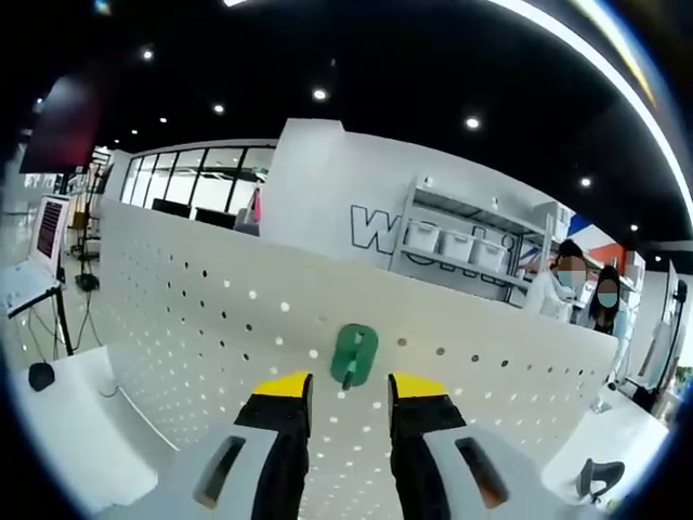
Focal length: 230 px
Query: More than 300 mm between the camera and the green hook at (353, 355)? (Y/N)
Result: N
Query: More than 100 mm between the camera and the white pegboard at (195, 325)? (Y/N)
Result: Y
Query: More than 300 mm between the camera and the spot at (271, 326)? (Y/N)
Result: N
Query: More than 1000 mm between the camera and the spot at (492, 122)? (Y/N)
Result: Y
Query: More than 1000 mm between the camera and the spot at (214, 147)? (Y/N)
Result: Y
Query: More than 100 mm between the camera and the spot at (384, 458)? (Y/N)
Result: Y
